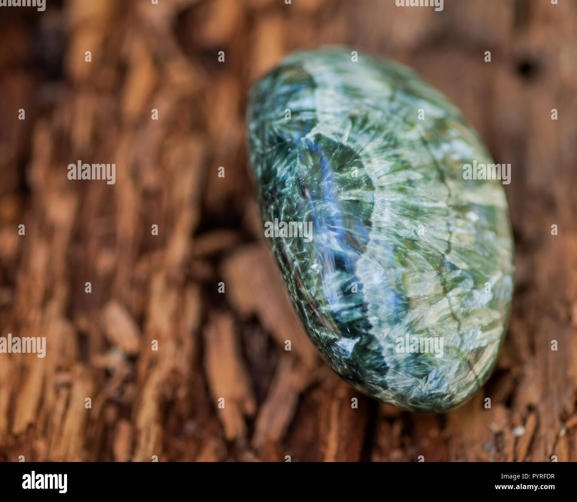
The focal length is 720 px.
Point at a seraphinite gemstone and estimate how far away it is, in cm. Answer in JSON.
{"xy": [382, 224], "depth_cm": 5.4}
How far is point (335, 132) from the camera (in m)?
0.056
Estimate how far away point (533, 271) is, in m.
0.066
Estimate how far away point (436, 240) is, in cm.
5.5
